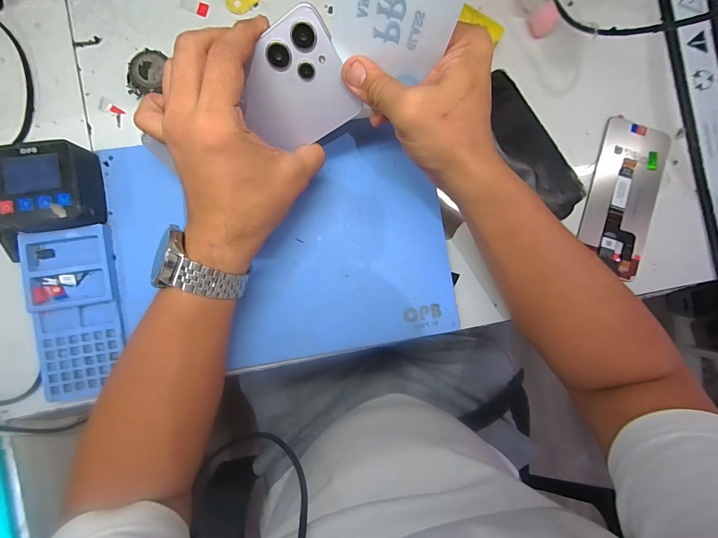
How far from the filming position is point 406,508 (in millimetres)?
272

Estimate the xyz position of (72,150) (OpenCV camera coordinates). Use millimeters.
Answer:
(-241, -100, 264)

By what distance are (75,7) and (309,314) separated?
0.369 m

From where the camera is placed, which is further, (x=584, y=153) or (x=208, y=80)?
(x=584, y=153)

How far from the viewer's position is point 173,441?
0.791 feet

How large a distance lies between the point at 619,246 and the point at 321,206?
30.5 cm

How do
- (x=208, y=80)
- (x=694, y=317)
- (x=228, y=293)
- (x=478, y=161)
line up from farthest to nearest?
(x=694, y=317) → (x=228, y=293) → (x=478, y=161) → (x=208, y=80)

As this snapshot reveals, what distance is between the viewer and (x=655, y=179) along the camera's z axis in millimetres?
328

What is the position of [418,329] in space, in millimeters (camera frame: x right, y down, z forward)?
(58, 60, 307)

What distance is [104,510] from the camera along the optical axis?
225 millimetres

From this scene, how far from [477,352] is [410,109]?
1.335 ft

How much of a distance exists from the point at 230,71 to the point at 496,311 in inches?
11.78

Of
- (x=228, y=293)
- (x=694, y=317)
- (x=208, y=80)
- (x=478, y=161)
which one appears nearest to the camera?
(x=208, y=80)

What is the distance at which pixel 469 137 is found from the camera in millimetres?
208

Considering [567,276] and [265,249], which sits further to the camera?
[265,249]

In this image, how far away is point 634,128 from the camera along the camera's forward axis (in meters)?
0.325

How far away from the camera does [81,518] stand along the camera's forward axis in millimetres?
221

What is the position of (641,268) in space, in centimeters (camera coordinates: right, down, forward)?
(29.3, 0.0, 32.5)

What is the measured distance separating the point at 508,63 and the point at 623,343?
0.289 meters

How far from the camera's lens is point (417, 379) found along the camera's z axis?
0.478m

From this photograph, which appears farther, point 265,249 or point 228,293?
point 265,249

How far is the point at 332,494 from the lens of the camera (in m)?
0.306
